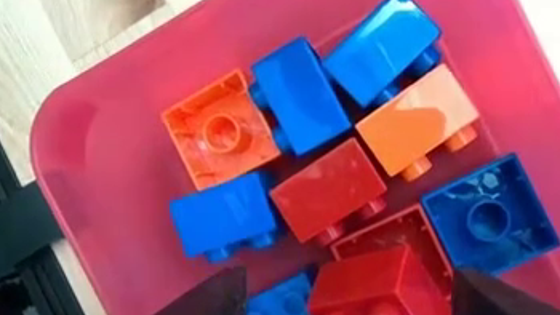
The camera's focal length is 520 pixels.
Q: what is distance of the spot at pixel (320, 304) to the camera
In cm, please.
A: It's roughly 15.1cm from the lens.
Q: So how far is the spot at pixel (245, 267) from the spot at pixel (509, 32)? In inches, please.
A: approx 4.7in
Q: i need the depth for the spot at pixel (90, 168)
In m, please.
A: 0.163m, roughly.
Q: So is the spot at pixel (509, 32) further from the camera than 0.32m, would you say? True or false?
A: false
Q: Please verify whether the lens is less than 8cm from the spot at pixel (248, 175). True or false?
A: false
